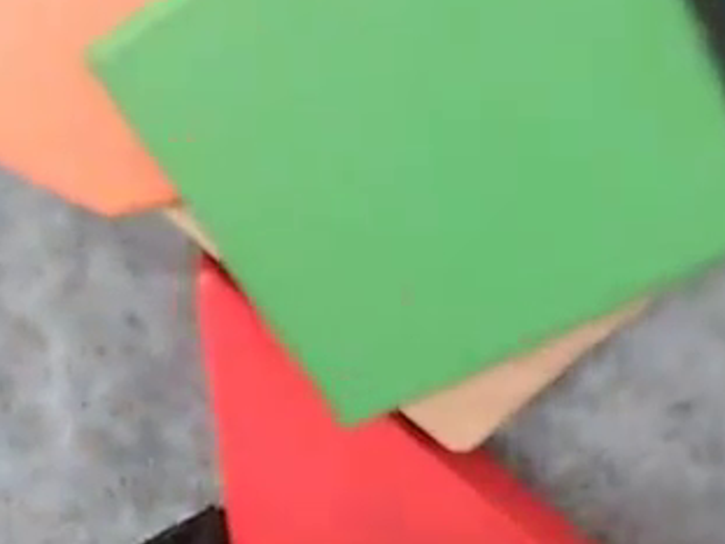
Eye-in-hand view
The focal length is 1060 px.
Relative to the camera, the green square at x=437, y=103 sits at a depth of 7.6 cm.
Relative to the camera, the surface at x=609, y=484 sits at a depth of 10.6 cm.
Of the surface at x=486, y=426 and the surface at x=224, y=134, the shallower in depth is the surface at x=224, y=134.
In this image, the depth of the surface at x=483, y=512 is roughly 10.0 cm.
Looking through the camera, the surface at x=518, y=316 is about 8.2 cm away.
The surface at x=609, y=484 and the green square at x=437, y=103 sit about 4.8 cm from each other.
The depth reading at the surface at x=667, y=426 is 10.3 cm.
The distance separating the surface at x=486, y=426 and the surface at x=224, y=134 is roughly 3.9 cm.
